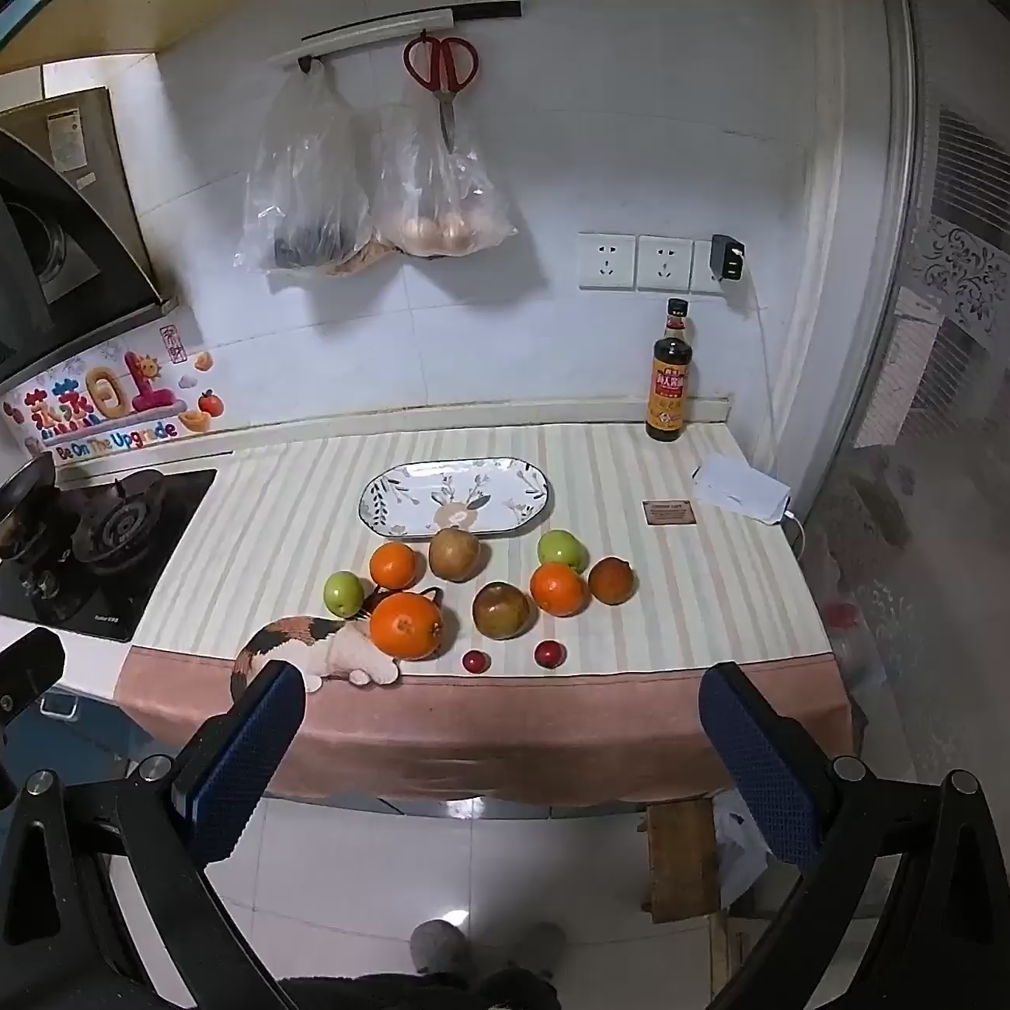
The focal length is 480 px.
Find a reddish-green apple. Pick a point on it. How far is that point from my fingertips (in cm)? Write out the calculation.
Where the fingertips would meet: at (504, 660), depth: about 12.9 cm
Reddish-green apple: at (500, 610), depth: about 52.0 cm
Ahead = object depth - fingertip depth = 52.0 - 12.9 = 39.1 cm
Right of the fingertips: about -0.1 cm
Down from the fingertips: about 5.3 cm
Straight-line distance = sqrt(ahead^2 + right^2 + down^2) = sqrt(39.1^2 + (-0.1)^2 + 5.3^2) = 39.5 cm
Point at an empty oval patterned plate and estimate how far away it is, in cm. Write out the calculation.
Position in the image: (454, 498)
Edges: (358, 504), (552, 494)
Span in the image = sqrt((552 - 358)^2 + (504 - 494)^2) = 194 px
Actual span: about 28.3 cm
Distance from the camera = focal length * actual span / span in the image = 480 * 28.3 / 194 = 70.0 cm
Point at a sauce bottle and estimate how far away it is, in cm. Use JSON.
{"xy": [668, 373], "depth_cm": 68.3}
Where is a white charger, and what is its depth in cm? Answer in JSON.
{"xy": [740, 485], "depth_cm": 66.9}
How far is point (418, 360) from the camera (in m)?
0.754
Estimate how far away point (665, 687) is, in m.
0.485
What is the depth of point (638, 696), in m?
0.482
